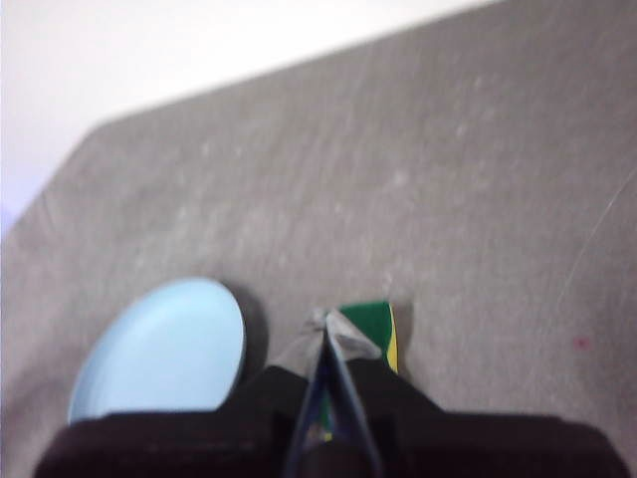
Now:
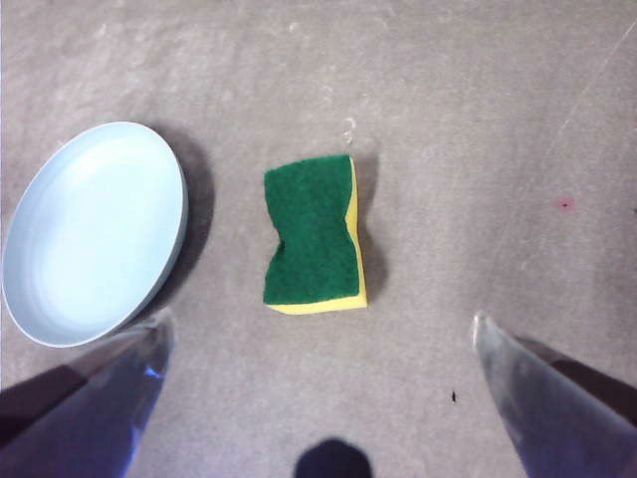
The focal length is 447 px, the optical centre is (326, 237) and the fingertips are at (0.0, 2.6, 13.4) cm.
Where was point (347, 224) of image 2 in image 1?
[389, 360]
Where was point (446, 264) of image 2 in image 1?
[481, 398]
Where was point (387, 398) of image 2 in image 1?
out of view
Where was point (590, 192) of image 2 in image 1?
[602, 333]
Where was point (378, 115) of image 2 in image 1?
[411, 271]
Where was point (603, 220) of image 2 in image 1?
[617, 356]
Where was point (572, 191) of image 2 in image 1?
[586, 332]
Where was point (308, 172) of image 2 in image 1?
[353, 314]
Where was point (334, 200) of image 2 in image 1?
[377, 338]
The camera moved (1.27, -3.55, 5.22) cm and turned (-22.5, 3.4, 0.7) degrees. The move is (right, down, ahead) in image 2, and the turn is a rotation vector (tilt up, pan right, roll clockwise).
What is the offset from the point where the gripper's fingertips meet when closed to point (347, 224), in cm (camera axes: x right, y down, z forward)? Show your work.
Same point in image 1: (389, 360)
Lens distortion: small
Corrected for the turn = (389, 360) rotated by (22.5, -3.4, -0.7) degrees = (361, 180)
Parallax in y = 180 − 224 = -44 px
Pixels from centre = 180 − 237 = -57 px
Depth = (focal length × move down − pixels from centre × move ahead) / parallax = (447 × (-3.55) − (-57) × 5.22) / (-44) = (-1586.85 − (-297.54)) / (-44) = -1289.31 / (-44) = 29.3 cm
Right of the camera = (x − centre x) × depth / focal length = (347 − 326) × 29.3 / 447 = 1.4 cm
Down from the camera = (y − centre y) × depth / focal length = (224 − 237) × 29.3 / 447 = -0.9 cm
From the fingertips = (right, down, depth) − fingertips = (1.4, -0.9, 29.3) − (0.0, 2.6, 13.4) = (1.4, -3.5, 15.9) cm
Between the fingers? no
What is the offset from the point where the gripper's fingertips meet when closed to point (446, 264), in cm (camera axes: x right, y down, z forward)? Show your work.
Same point in image 1: (481, 398)
Lens distortion: small
Corrected for the turn = (481, 398) rotated by (22.5, -3.4, -0.7) degrees = (444, 213)
Parallax in y = 213 − 264 = -51 px
Pixels from centre = 213 − 237 = -24 px
Depth = (focal length × move down − pixels from centre × move ahead) / parallax = (447 × (-3.55) − (-24) × 5.22) / (-51) = (-1586.85 − (-125.28)) / (-51) = -1461.57 / (-51) = 28.7 cm
Right of the camera = (x − centre x) × depth / focal length = (446 − 326) × 28.7 / 447 = 7.7 cm
Down from the camera = (y − centre y) × depth / focal length = (264 − 237) × 28.7 / 447 = 1.7 cm
From the fingertips = (right, down, depth) − fingertips = (7.7, 1.7, 28.7) − (0.0, 2.6, 13.4) = (7.7, -0.9, 15.3) cm
Between the fingers? no
